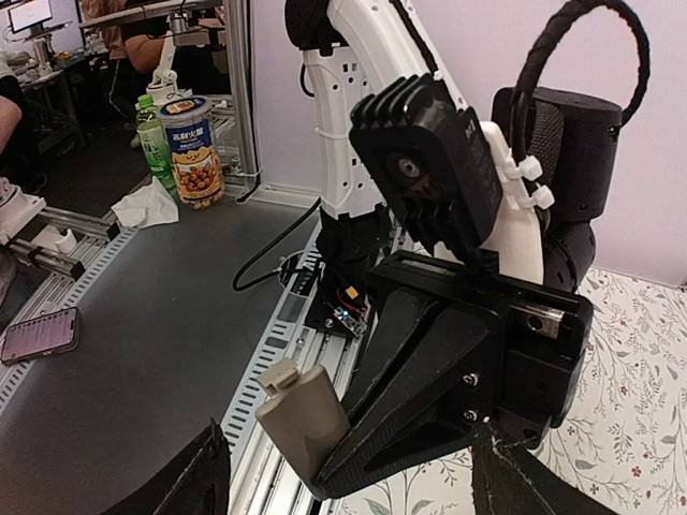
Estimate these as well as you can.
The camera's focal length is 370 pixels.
- camera-to-spot at (616, 207) distance (inches): 22
- the spot at (234, 269) z distance from camera (inches): 22
- the spot at (125, 15) camera distance (inches): 23
- closer one (the spot at (296, 85), the spot at (487, 204)): spot at (487, 204)
- the spot at (208, 269) depth (from camera) (inches): 22
- depth of the spot at (613, 206) (inches): 22
- the spot at (616, 207) to the spot at (487, 204) dist (inches): 26
